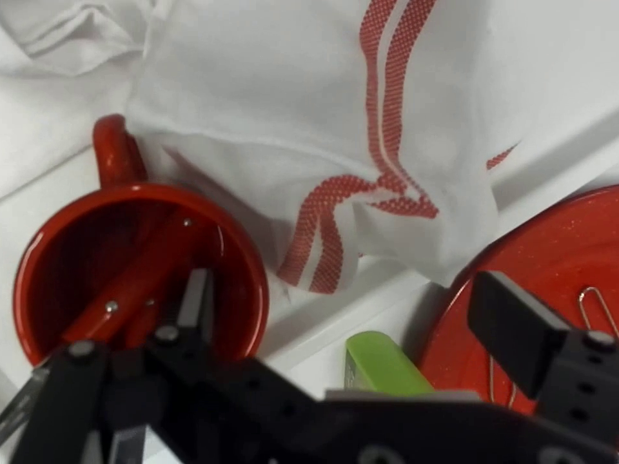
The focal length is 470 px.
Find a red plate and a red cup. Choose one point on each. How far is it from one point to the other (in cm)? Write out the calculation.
Red plate: pixel (589, 243), depth: about 27.0 cm
Red cup: pixel (113, 252), depth: about 21.4 cm
Difference across the image: about 25.5 cm
Depth difference = 27.0 - 21.4 = 5.6 cm
Distance = sqrt(difference across the image^2 + depth difference^2) = sqrt(25.5^2 + 5.6^2) = 26.1 cm
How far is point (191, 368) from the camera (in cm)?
10.2
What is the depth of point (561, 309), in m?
0.29
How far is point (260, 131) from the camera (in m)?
0.13
